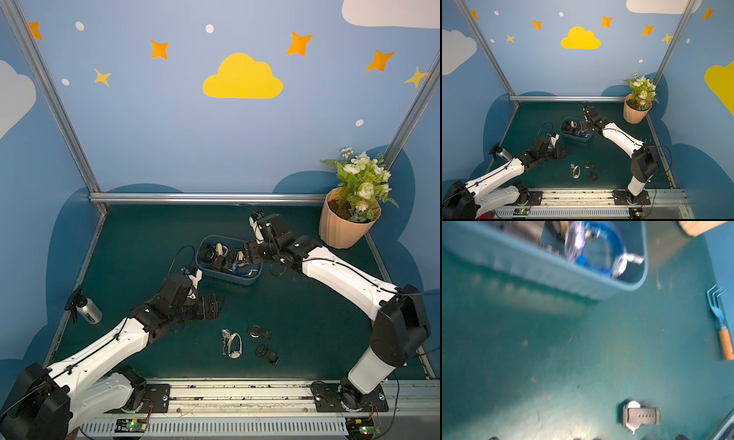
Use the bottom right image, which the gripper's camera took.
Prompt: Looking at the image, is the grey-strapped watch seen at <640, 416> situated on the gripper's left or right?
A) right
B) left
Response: A

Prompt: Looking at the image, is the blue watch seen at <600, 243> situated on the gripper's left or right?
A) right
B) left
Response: A

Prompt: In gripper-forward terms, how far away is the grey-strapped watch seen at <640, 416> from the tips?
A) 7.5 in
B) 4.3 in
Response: B

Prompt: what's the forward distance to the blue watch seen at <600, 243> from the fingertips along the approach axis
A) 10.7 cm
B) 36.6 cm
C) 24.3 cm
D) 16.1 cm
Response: C

